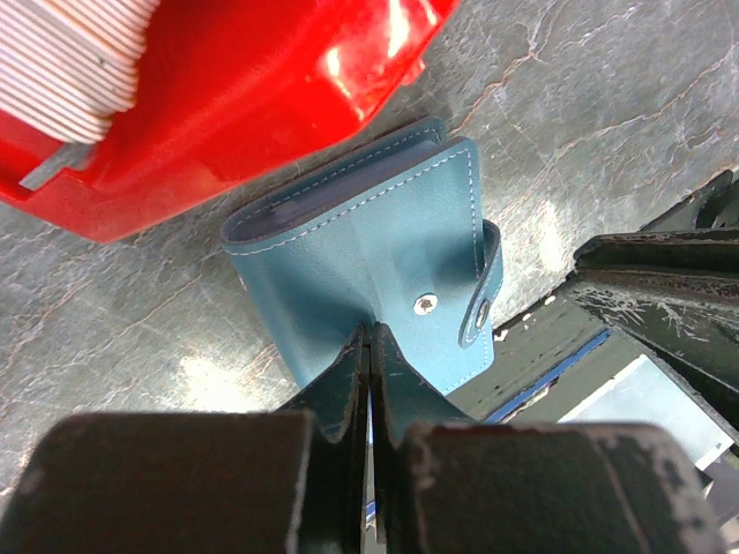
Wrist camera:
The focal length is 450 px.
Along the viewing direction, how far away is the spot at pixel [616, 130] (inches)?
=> Depth: 7.4 in.
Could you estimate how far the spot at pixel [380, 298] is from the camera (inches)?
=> I'd say 5.6 in.
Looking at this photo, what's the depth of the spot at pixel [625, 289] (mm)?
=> Maybe 114 mm.
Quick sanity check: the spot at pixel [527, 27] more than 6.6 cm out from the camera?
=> Yes.
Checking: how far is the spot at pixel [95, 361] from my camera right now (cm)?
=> 12.4 cm from the camera.
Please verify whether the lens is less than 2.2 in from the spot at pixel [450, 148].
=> No.
